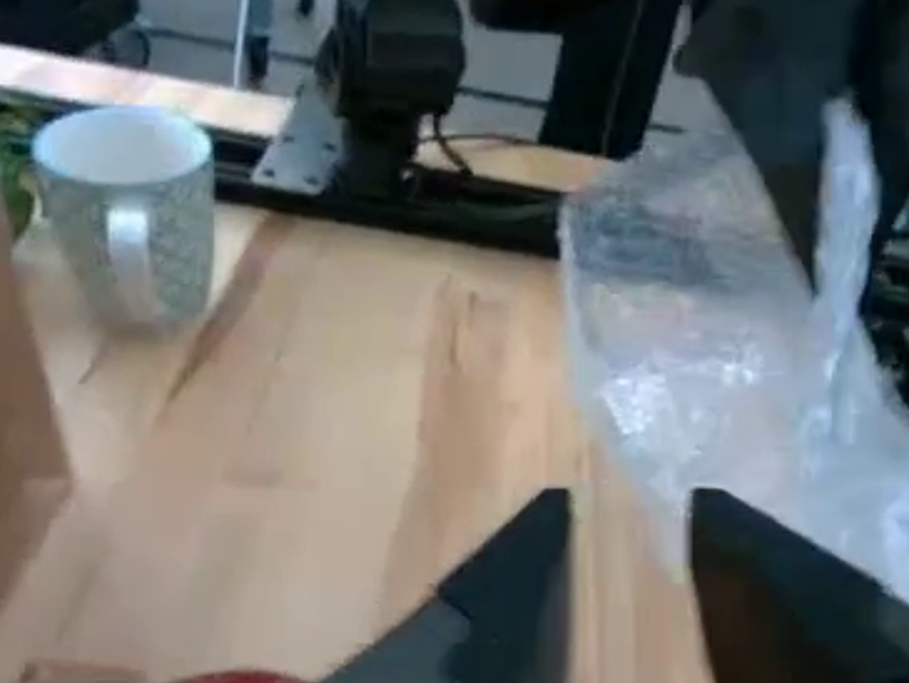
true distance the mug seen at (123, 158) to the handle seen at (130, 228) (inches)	2
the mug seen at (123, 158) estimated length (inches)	5
